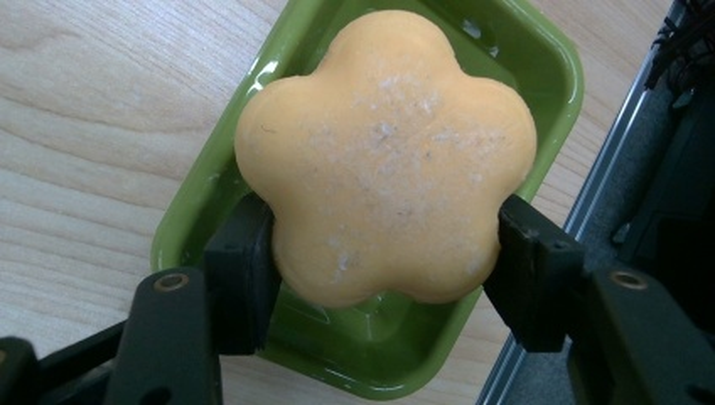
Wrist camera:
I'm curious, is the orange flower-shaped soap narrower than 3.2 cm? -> No
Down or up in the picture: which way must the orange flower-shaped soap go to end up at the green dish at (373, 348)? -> Down
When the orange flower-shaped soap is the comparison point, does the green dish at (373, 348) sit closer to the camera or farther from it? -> Farther
